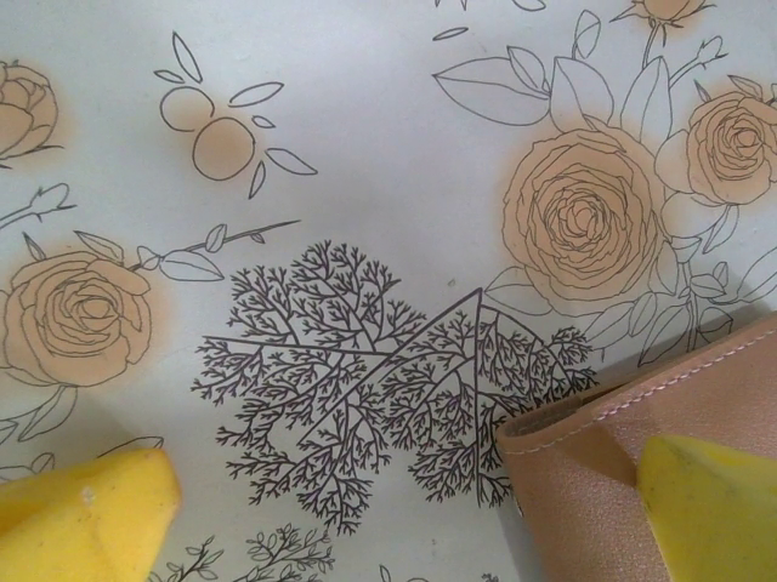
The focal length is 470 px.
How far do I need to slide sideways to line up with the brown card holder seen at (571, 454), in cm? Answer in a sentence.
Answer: The left/right displacement of the brown card holder seen at (571, 454) relative to the tool tip is 3.4 centimetres to the right.
